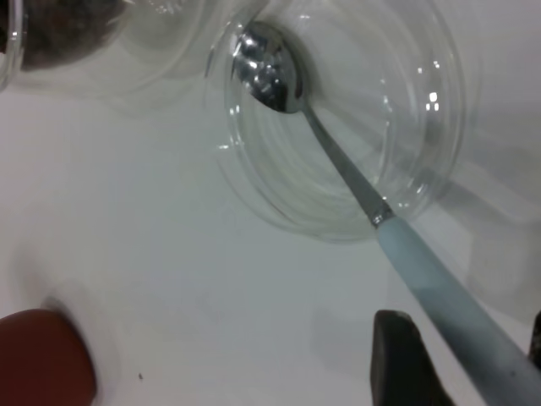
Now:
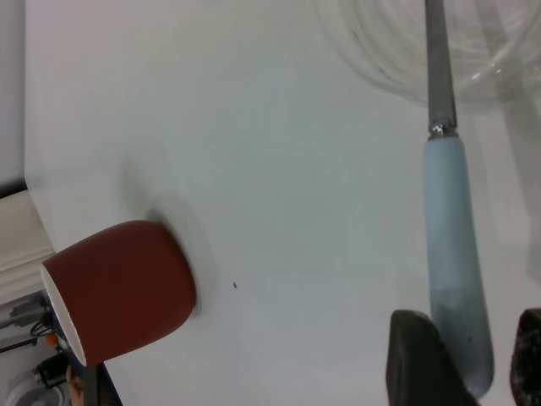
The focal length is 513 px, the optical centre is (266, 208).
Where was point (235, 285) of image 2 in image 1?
[140, 376]
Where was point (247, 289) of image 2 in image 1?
[153, 380]
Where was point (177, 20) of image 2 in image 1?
[89, 125]
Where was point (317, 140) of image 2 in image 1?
[225, 244]
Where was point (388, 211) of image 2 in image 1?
[289, 310]
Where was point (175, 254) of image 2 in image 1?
[75, 344]
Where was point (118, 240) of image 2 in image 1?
[14, 333]
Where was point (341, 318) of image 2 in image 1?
out of view
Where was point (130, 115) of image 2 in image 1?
[31, 204]
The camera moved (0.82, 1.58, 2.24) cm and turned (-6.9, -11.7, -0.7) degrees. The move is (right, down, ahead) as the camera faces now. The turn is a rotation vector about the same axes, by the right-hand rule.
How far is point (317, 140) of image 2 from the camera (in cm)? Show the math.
In image 1: (225, 244)
Lens distortion: small
With the camera's turn undone = (225, 244) rotated by (6.9, 11.7, 0.7) degrees = (330, 182)
Shift in y = 182 - 140 = 42 px
Pixels from centre = 182 - 208 = -26 px
Depth = (focal length * move down - pixels from centre * move ahead) / shift = (513 * 1.58 - (-26) * 2.24) / 42 = (810.54 - (-58.24)) / 42 = 868.78 / 42 = 20.7 cm
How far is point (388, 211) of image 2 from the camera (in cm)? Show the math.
In image 1: (289, 310)
Lens distortion: small
With the camera's turn undone = (289, 310) rotated by (6.9, 11.7, 0.7) degrees = (394, 250)
Shift in y = 250 - 211 = 39 px
Pixels from centre = 250 - 208 = 42 px
Depth = (focal length * move down - pixels from centre * move ahead) / shift = (513 * 1.58 - 42 * 2.24) / 39 = (810.54 - 94.08) / 39 = 716.46 / 39 = 18.4 cm
